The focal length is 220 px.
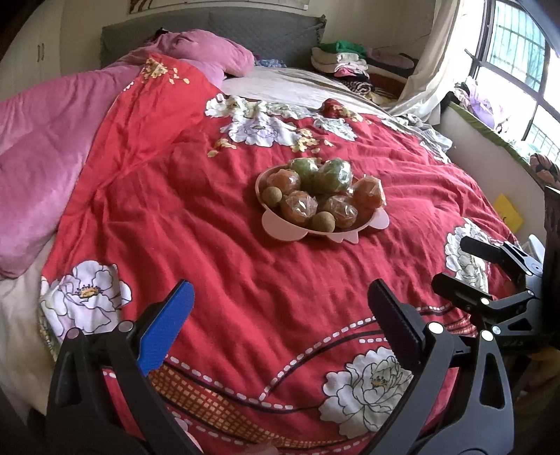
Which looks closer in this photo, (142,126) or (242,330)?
(242,330)

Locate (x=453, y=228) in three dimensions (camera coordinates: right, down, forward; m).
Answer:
(0.273, 0.007, 0.258)

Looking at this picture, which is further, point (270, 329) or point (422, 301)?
point (422, 301)

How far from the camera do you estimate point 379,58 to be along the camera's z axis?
131.1 cm

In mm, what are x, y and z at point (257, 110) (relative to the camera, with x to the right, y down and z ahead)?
(-53, -266, 456)

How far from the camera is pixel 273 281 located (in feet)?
0.60

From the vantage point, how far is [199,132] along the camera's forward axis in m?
0.35

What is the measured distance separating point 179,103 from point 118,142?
0.15m

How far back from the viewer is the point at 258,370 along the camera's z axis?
5.11 inches

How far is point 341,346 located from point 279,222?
0.13m

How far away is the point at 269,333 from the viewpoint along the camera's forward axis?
15.4cm

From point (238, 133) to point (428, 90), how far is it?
5.464ft

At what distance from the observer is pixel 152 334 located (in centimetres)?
6.5

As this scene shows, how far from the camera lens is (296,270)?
0.19 m

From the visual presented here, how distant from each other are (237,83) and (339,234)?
879 millimetres

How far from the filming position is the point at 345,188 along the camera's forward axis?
24.2 cm

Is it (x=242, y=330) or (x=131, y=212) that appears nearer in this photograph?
(x=242, y=330)
